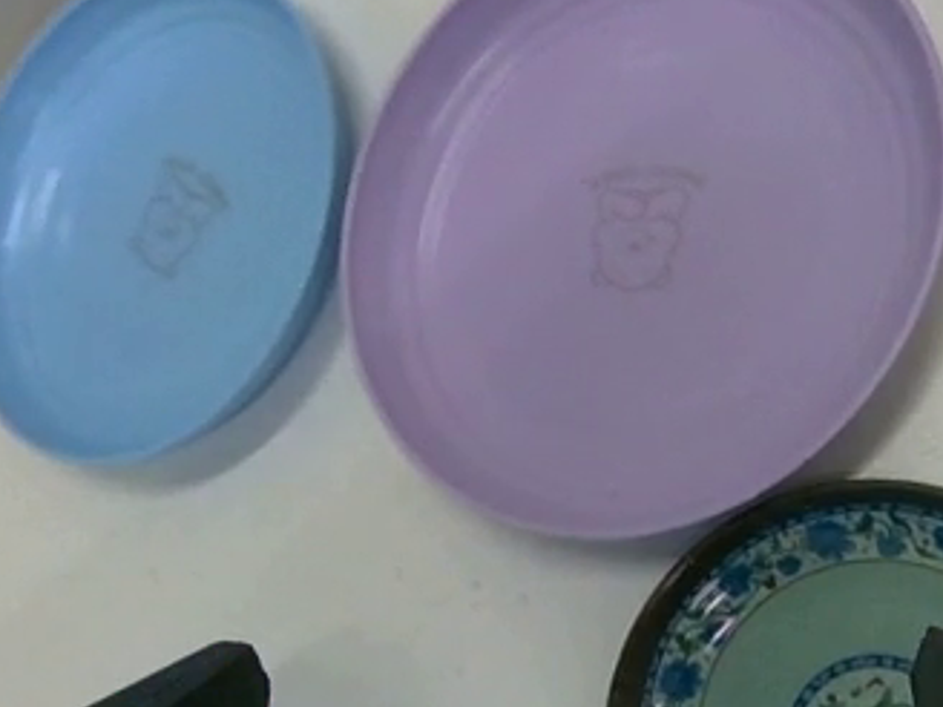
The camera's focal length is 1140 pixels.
Which half of the photo would a careless crop have to discard to lose the part of the lilac plate at [656, 176], right or left? Answer: right
Would shoving the lilac plate at [656, 176] leftward bring it closer to the middle of the picture? Answer: yes
Dragging the blue plate at [156, 173] to the right in the image: away from the centre or toward the centre? Answer: toward the centre
